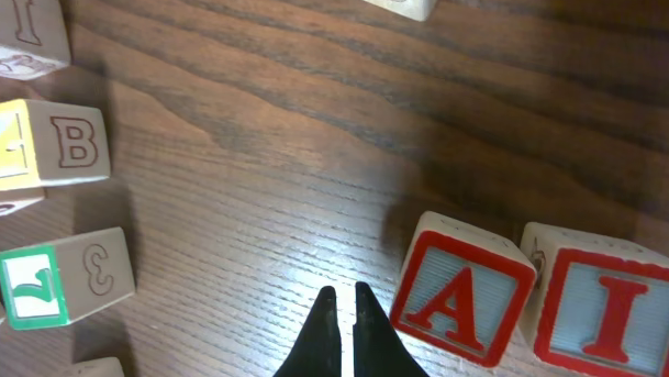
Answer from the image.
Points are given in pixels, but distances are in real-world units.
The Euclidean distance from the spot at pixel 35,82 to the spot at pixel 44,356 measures 5.1 inches.
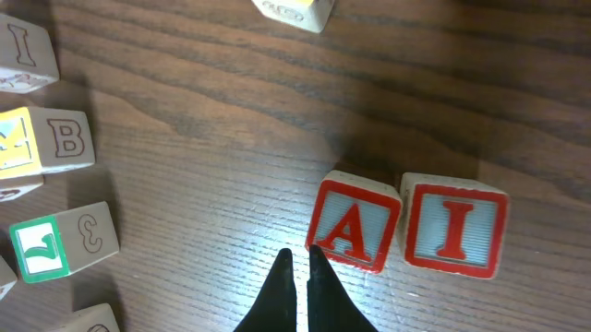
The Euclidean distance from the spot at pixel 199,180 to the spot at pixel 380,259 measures 3.7 inches.
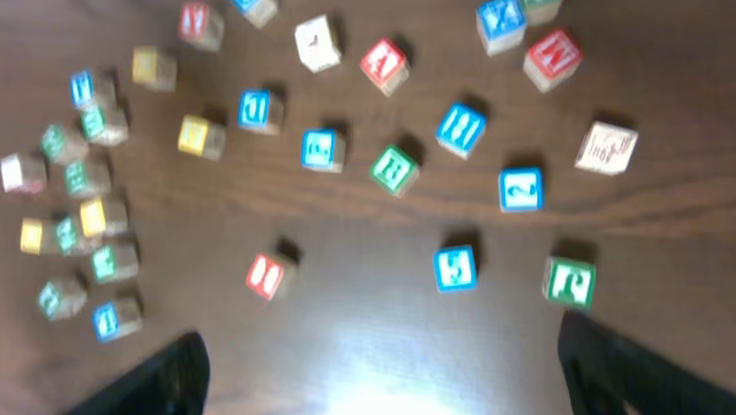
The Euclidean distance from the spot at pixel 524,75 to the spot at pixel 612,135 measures 3.5 inches.
